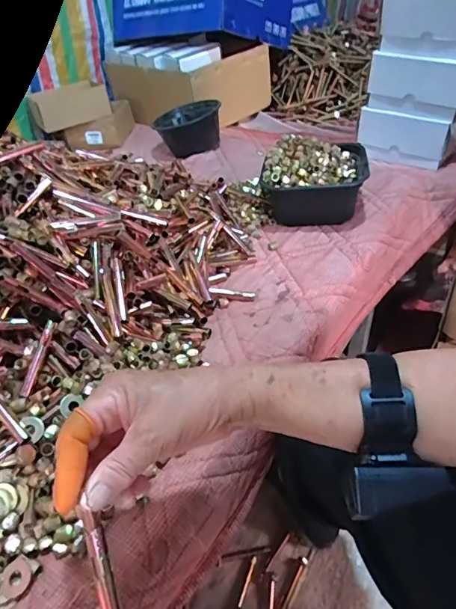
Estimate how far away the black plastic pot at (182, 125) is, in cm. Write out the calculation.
Edge pixels: (152, 127), (219, 127)
Physical size ≈ 15.4 cm
Apparent size = 219 − 152 = 67 px
Focal length ≈ 430 px
Distance = focal length × physical size / apparent size = 430 × 15.4 / 67 = 98.8 cm
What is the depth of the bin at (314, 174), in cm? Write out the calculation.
Edge pixels: (259, 179), (368, 178)
Physical size ≈ 18.0 cm
Apparent size = √((368 − 259)² + (179 − 178)²) = 109 px
Distance = focal length × physical size / apparent size = 430 × 18.0 / 109 = 71.0 cm
